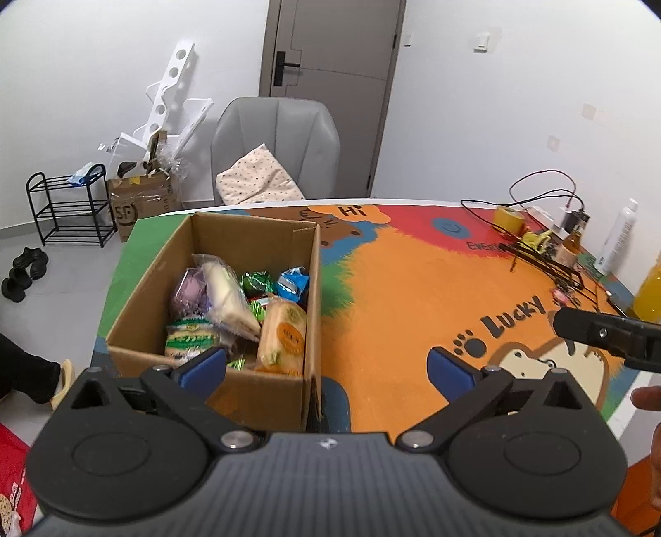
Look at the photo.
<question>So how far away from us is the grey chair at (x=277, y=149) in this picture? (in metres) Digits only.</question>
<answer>1.097</answer>
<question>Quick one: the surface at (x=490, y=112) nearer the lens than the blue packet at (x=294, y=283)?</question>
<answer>No</answer>
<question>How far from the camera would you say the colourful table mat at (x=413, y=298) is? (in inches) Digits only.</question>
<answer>16.7</answer>
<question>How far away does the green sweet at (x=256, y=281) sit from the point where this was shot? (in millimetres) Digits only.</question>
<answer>349</answer>
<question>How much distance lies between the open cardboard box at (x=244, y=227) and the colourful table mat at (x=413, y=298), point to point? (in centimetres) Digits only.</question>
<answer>24.9</answer>
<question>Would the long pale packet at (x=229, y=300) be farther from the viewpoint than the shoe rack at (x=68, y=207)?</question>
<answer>No</answer>
